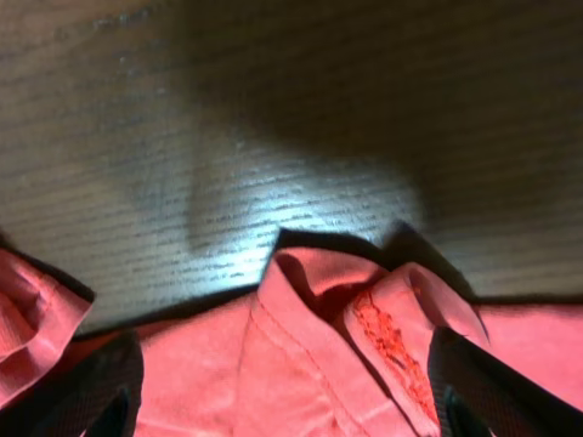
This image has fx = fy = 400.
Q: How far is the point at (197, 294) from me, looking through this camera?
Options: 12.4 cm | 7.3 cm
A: 12.4 cm
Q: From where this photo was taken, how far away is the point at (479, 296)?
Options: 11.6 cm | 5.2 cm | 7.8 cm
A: 11.6 cm
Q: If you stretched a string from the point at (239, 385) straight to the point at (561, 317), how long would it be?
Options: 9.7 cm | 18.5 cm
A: 9.7 cm
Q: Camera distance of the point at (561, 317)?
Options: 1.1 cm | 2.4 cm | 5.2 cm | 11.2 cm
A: 11.2 cm
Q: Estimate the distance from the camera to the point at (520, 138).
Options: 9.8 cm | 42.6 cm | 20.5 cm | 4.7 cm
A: 9.8 cm
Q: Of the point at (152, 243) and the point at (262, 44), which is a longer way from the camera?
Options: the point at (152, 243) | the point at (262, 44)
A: the point at (152, 243)
